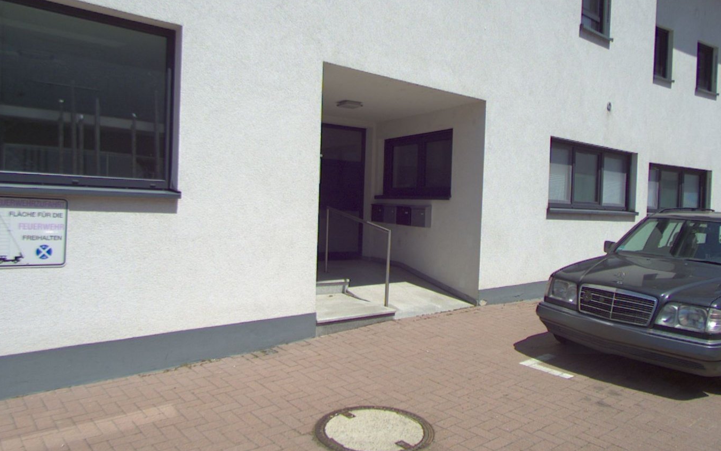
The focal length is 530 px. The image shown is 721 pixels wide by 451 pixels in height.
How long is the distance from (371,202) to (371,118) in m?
1.41

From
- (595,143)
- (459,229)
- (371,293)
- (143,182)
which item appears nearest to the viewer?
(143,182)

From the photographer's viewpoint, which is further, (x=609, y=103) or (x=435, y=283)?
(x=609, y=103)

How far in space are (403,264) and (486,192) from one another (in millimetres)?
2088

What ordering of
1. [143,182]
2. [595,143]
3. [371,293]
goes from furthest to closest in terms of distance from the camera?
1. [595,143]
2. [371,293]
3. [143,182]

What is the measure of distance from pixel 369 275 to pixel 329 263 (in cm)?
107

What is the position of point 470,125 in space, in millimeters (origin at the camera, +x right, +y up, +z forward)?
(1533, 1334, 7274)

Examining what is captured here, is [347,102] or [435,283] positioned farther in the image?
[435,283]

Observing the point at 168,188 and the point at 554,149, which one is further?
the point at 554,149

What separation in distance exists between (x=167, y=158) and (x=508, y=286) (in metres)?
4.91

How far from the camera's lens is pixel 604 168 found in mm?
9343

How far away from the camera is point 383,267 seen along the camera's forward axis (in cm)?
841

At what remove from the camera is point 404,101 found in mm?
7385

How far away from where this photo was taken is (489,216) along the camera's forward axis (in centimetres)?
716

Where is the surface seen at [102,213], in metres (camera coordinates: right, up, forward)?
(-2.02, 0.09, 4.19)

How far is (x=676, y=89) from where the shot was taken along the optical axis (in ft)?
38.1

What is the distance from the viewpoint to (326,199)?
359 inches

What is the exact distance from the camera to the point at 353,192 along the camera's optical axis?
9.36 meters

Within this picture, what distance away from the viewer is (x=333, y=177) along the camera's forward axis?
9174 mm

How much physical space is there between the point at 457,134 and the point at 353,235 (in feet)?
10.8

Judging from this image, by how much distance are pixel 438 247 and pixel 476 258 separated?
844mm

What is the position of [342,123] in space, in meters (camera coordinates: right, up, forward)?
(-0.30, 1.70, 9.12)

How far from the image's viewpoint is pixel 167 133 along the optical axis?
451 cm
